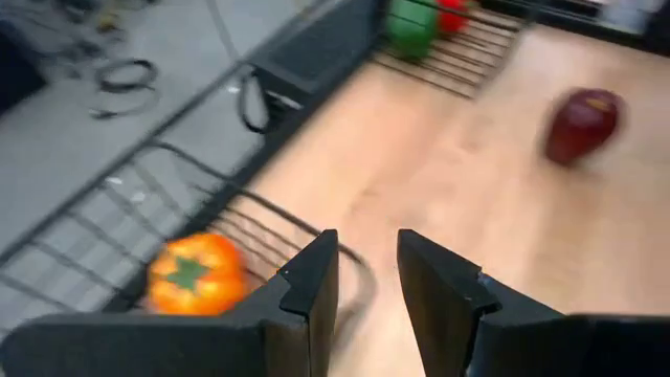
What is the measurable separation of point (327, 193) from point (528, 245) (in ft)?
0.715

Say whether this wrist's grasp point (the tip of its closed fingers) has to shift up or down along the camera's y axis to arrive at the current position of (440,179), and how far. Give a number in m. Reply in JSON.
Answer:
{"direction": "up", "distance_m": 0.034}

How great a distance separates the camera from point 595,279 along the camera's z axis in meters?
0.323

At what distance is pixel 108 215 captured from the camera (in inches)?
54.39

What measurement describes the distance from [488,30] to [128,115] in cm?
176.0

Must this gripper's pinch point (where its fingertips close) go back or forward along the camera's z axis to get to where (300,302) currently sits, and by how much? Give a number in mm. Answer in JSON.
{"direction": "back", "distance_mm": 46}

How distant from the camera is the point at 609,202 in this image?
36.9cm

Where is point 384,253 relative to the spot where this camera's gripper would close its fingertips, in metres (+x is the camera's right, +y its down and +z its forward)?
(0.038, 0.043, 0.235)

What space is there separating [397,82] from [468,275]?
0.456 m

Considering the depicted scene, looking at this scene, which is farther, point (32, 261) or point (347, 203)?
point (32, 261)

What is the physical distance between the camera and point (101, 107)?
175.8cm

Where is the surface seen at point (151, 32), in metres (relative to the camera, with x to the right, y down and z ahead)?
(-1.183, -1.012, 2.135)

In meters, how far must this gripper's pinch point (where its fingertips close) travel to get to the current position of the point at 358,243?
0.245

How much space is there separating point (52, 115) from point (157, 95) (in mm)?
531

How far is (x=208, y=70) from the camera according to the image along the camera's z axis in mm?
1897

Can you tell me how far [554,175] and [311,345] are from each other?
1.374 ft

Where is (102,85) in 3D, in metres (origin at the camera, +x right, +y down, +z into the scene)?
(-1.300, -0.591, 1.855)

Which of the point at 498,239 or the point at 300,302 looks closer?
the point at 300,302

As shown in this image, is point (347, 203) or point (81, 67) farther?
point (81, 67)

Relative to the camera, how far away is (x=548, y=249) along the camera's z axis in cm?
34.1

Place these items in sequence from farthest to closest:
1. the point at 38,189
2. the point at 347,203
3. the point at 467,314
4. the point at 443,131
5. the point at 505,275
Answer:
the point at 38,189, the point at 443,131, the point at 347,203, the point at 505,275, the point at 467,314

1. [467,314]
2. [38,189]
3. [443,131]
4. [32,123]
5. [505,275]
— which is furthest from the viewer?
[32,123]

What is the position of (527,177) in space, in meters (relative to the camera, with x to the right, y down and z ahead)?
(0.220, -0.017, 0.391)

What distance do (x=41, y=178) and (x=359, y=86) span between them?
1702 mm

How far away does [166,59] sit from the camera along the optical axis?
6.475ft

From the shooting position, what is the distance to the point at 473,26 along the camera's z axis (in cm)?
55.9

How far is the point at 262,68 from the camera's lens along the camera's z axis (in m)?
0.934
